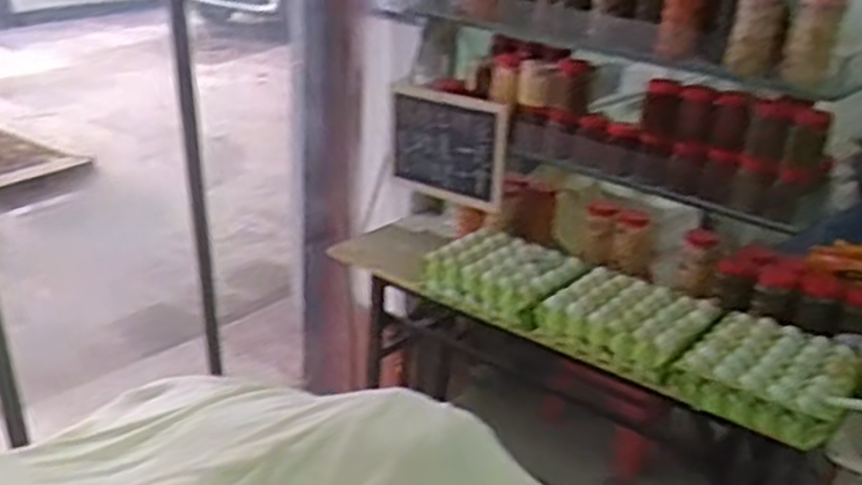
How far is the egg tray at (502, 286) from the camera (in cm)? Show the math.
Opposite edges: (419, 282), (584, 266)
Real size ≈ 36.8 cm
Size in pixels = √((584 − 419)² + (282 − 266)²) = 166 px
Focal length ≈ 880 px
Depth = focal length × real size ÷ size in pixels = 880 × 36.8 ÷ 166 = 195.1 cm
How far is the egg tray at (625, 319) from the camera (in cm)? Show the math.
Opposite edges: (540, 302), (690, 346)
Real size ≈ 31.8 cm
Size in pixels = √((690 − 540)² + (346 − 302)²) = 156 px
Depth = focal length × real size ÷ size in pixels = 880 × 31.8 ÷ 156 = 179.4 cm
